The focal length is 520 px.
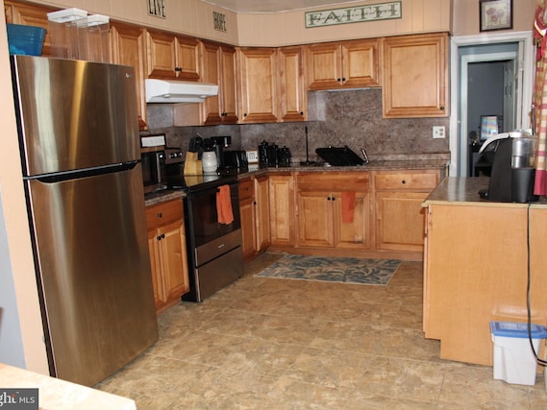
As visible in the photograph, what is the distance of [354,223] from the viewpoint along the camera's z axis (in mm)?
4757

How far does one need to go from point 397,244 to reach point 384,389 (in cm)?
229

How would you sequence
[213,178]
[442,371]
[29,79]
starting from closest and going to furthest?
[29,79] < [442,371] < [213,178]

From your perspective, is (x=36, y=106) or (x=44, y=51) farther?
(x=44, y=51)

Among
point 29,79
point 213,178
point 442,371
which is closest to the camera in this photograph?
point 29,79

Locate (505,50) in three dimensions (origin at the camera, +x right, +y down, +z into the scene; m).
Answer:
(2.35, -1.57, 5.23)

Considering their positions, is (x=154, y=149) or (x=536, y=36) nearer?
(x=536, y=36)

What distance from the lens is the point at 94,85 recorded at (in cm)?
255

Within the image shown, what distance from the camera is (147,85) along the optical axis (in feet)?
12.1

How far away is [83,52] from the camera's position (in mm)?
2921

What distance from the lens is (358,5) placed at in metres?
4.67

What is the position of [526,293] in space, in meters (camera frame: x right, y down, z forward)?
(1.24, 0.44, 2.53)

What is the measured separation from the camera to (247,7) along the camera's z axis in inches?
186

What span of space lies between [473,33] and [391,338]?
3060mm

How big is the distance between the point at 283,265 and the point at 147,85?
78.4 inches

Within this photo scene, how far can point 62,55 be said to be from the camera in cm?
284

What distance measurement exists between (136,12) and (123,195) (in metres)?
1.54

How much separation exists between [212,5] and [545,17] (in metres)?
2.83

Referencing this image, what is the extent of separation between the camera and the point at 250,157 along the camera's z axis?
5.30 metres

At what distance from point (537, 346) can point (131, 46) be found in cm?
307

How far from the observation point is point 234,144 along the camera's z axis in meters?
5.53

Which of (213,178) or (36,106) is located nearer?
(36,106)

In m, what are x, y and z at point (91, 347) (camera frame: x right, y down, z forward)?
(-0.90, 0.71, 2.59)
